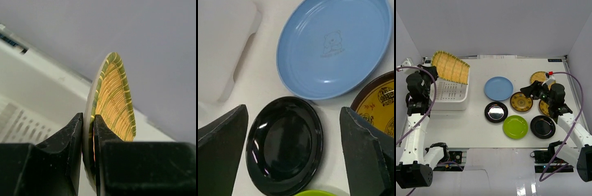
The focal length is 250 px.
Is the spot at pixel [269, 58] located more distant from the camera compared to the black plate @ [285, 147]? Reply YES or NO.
YES.
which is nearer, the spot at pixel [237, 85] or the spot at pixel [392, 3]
The spot at pixel [392, 3].
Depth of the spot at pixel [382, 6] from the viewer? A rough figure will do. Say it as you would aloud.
Thirty-three centimetres.
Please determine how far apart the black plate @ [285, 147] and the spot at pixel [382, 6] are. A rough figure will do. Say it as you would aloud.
Twenty-five centimetres.
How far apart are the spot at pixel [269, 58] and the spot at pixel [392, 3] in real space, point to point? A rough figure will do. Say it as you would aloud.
Twenty-four centimetres.
